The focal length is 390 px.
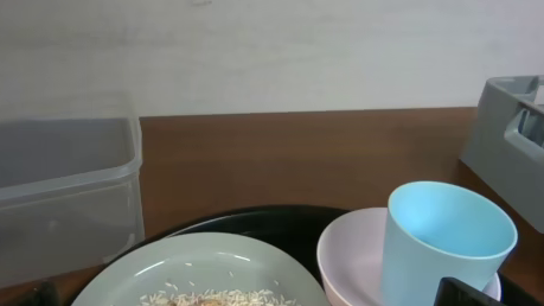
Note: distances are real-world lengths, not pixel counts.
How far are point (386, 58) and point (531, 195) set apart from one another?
0.923ft

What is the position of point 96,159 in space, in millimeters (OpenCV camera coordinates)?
(-211, 8, 452)

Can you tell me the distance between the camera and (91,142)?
1.473ft

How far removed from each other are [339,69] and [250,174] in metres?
0.24

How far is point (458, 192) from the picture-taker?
279 millimetres

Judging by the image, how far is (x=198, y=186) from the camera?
43.2cm

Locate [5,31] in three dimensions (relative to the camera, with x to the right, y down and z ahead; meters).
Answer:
(-0.360, -0.164, 0.501)

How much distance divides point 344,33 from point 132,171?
1.293 feet

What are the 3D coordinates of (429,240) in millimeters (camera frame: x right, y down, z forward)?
(118, 65, 292)

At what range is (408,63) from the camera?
1.955ft

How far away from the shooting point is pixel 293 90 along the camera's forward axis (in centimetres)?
59.7

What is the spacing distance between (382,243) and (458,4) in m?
0.41

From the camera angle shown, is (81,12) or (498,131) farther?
(81,12)

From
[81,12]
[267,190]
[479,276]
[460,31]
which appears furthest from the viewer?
[460,31]

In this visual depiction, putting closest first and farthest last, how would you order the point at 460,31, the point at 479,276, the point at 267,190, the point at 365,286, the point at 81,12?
the point at 479,276, the point at 365,286, the point at 267,190, the point at 81,12, the point at 460,31

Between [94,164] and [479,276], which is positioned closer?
[479,276]

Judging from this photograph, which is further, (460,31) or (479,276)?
(460,31)

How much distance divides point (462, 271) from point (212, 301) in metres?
0.17

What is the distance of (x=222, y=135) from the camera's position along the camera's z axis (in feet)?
1.78

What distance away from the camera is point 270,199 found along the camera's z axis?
16.27 inches

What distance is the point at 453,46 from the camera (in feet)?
1.94

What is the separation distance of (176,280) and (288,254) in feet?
0.33

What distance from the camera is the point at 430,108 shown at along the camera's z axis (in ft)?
2.10
